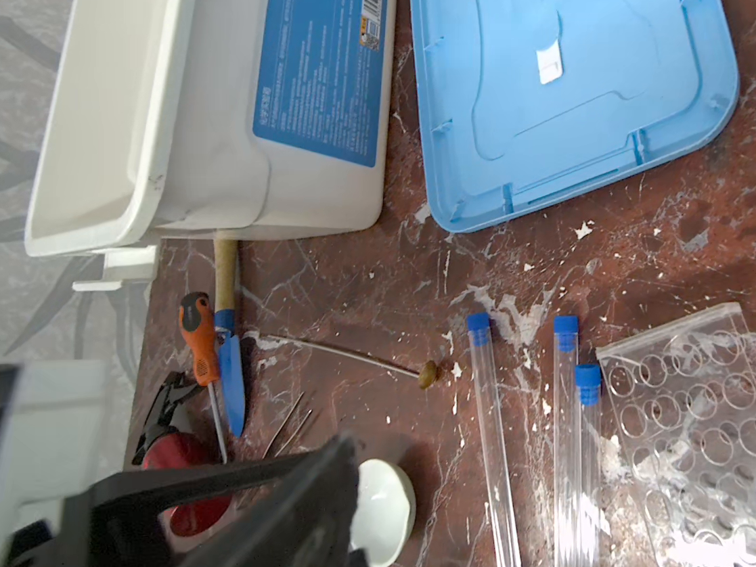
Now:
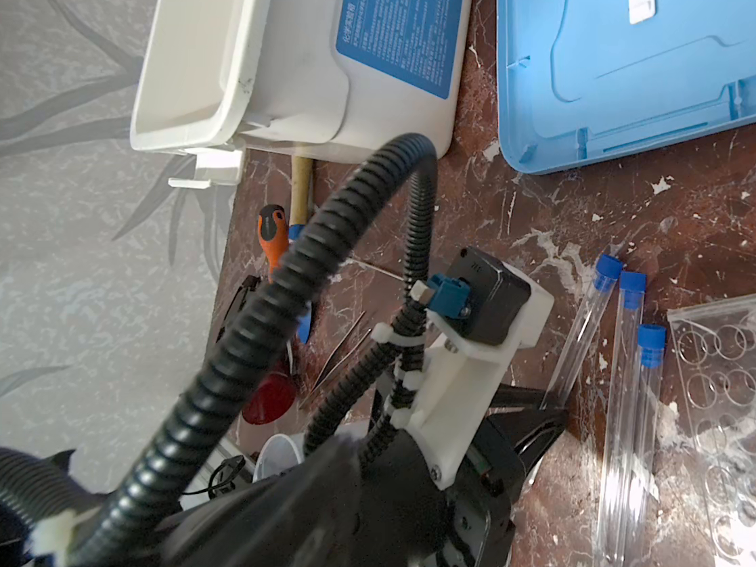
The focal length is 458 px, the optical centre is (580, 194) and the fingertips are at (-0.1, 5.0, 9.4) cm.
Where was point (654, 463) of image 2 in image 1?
[602, 499]
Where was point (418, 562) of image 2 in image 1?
out of view
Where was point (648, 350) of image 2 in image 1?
[586, 389]
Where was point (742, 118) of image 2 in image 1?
[647, 163]
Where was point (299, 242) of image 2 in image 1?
[226, 329]
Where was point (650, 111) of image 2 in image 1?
[566, 162]
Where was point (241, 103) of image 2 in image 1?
[152, 200]
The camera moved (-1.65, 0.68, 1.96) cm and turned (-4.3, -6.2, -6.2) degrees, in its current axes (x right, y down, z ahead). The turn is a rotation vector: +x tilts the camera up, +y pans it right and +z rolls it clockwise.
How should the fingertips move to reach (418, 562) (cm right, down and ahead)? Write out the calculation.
In image 1: out of view, so can't triangulate
Depth by eye ≈ 20.6 cm
Right of the camera ≈ -7.3 cm
Down from the camera ≈ 15.5 cm
From the fingertips = (right, down, depth) - fingertips = (-7.3, 15.5, 20.6) - (-0.1, 5.0, 9.4) = (-7.2, 10.5, 11.2) cm
Between the fingers? no
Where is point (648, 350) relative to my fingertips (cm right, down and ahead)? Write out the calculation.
In image 1: (586, 389)
Lens distortion: small
Without the rotation = (586, 389) rotated by (4.3, 6.2, 6.2) degrees = (616, 353)
Shift in x = 616 - 648 = -32 px
Pixels from centre = 616 - 580 = 36 px
Depth = (focal length × move right - pixels from centre × move ahead) / shift = (458 × (-1.65) - 36 × 1.96) / (-32) = (-755.7 - 70.56) / (-32) = -826.26 / (-32) = 25.8 cm
Right of the camera ≈ 3.8 cm
Down from the camera ≈ 8.2 cm
From the fingertips = (right, down, depth) - fingertips = (3.8, 8.2, 25.8) - (-0.1, 5.0, 9.4) = (3.9, 3.2, 16.4) cm
Between the fingers? no
